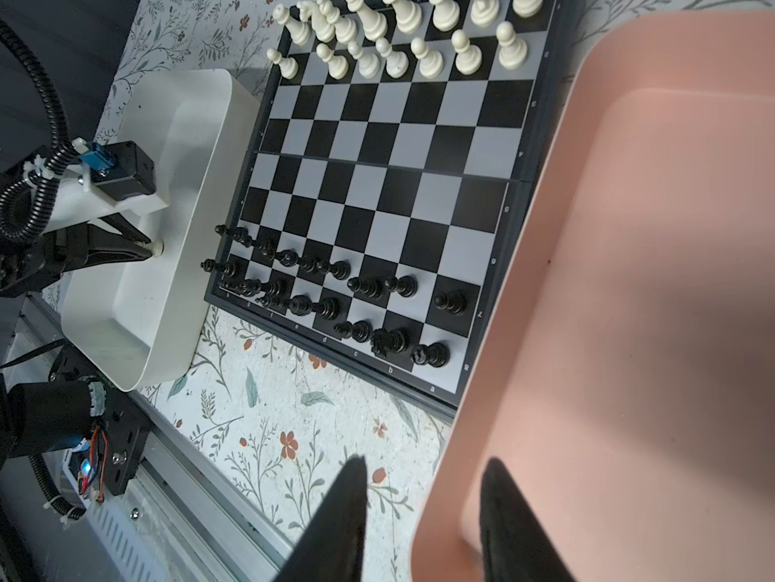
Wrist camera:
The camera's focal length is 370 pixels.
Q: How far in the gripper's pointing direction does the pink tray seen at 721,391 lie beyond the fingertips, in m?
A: 0.056 meters.
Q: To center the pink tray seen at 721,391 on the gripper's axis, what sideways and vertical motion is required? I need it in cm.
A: Right 12.8 centimeters, down 2.9 centimeters.
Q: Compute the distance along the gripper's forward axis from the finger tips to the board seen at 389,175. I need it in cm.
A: 17.8 centimeters.
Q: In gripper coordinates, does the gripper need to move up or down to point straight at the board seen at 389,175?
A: Up.
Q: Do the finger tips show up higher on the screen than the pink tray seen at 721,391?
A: No.
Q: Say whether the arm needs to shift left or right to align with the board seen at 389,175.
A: Left.
